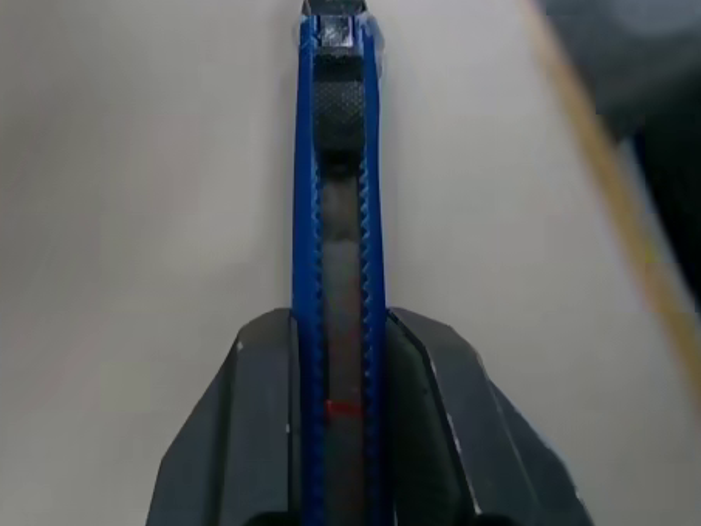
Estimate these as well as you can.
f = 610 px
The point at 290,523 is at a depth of 2 in.
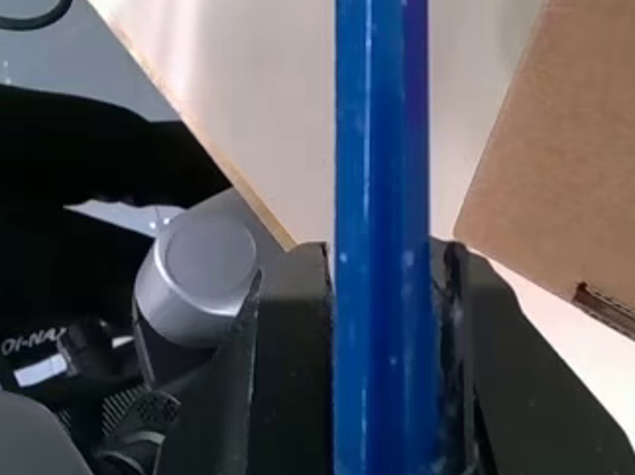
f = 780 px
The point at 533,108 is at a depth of 5 in.
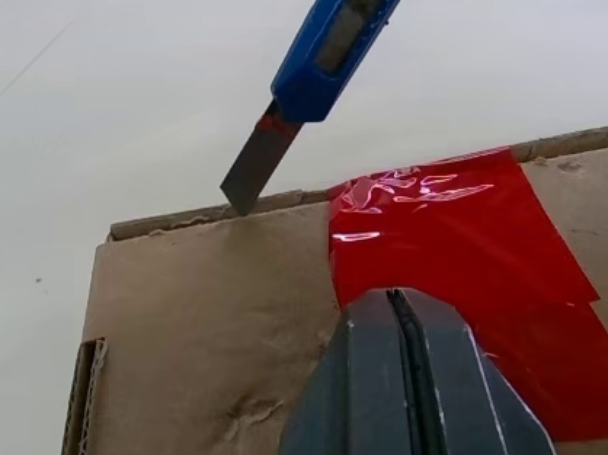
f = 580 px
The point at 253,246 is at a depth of 5 in.
